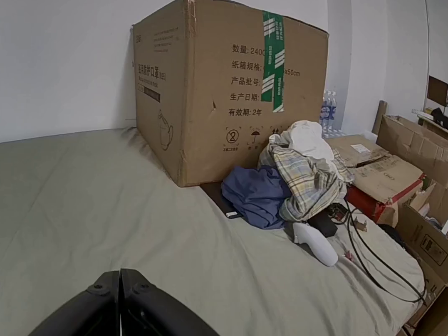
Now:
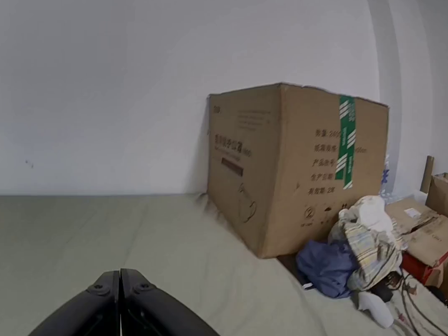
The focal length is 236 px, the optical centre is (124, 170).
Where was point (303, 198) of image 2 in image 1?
[222, 120]
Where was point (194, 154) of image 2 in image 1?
[119, 88]
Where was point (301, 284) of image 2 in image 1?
[225, 213]
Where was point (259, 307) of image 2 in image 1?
[172, 237]
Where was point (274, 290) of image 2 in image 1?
[192, 219]
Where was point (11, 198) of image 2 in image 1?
out of view
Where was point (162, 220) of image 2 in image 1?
[82, 155]
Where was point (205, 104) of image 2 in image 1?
[128, 36]
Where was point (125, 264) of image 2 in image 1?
[36, 200]
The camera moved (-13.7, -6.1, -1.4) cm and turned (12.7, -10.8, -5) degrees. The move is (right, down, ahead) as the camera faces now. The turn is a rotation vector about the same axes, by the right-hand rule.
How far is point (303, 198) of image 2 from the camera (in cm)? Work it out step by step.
Match in image 1: (222, 120)
Lens distortion: too large to triangulate
Depth by eye ≈ 53.8 cm
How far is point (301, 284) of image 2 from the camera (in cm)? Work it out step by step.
Match in image 1: (225, 213)
Lens distortion: too large to triangulate
Depth by eye ≈ 44.6 cm
